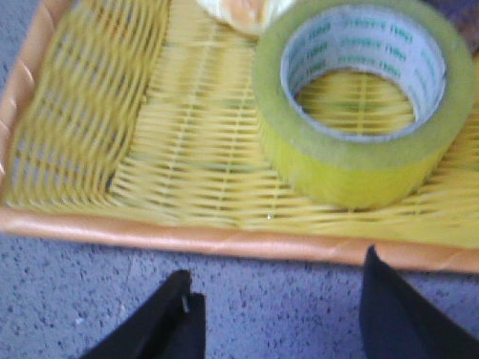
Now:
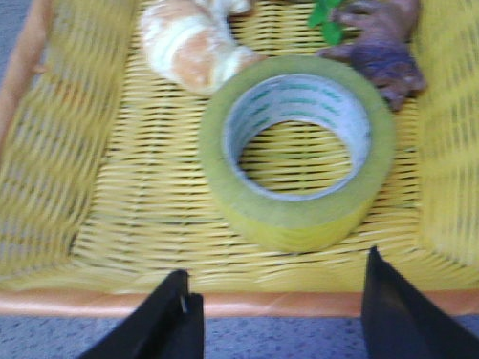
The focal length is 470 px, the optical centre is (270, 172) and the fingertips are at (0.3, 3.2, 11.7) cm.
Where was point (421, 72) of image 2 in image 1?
out of view
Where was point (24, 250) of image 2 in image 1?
[59, 180]
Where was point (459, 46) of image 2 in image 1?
out of view
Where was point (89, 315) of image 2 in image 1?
[129, 245]
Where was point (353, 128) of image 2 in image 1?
[421, 73]
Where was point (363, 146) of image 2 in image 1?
[435, 91]
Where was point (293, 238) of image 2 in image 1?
[351, 189]
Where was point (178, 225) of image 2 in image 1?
[222, 172]
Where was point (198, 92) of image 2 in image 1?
[248, 31]
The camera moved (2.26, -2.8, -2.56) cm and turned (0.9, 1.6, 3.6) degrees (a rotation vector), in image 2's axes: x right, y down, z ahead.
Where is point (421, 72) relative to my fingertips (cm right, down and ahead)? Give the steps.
Same point in image 1: out of view, so can't triangulate
Depth by eye ≈ 31.9 cm
Right of the camera = (x − centre x) × depth / focal length = (421 − 270) × 31.9 / 470 = 10.2 cm
Down from the camera = (y − centre y) × depth / focal length = (72 − 172) × 31.9 / 470 = -6.8 cm
Offset = (right, down, depth) − fingertips = (10.2, -6.8, 31.9) − (0.3, 3.2, 11.7) = (9.9, -10.0, 20.2) cm
Between the fingers? no
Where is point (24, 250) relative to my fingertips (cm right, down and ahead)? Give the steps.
Same point in image 1: (59, 180)
Lens distortion: small
With the camera's turn undone = (59, 180) rotated by (-0.9, -1.6, -3.6) degrees = (44, 201)
Parallax in y = 201 − 250 = -49 px
Pixels from centre = 201 − 172 = 29 px
Depth = (focal length × move down − pixels from centre × move ahead) / parallax = (470 × (-2.8) − 29 × (-2.56)) / (-49) = (-1316 − (-74.24)) / (-49) = -1241.76 / (-49) = 25.3 cm
Right of the camera = (x − centre x) × depth / focal length = (24 − 270) × 25.3 / 470 = -13.2 cm
Down from the camera = (y − centre y) × depth / focal length = (250 − 172) × 25.3 / 470 = 4.2 cm
Offset = (right, down, depth) − fingertips = (-13.2, 4.2, 25.3) − (0.3, 3.2, 11.7) = (-13.5, 1.0, 13.6) cm
Between the fingers? no
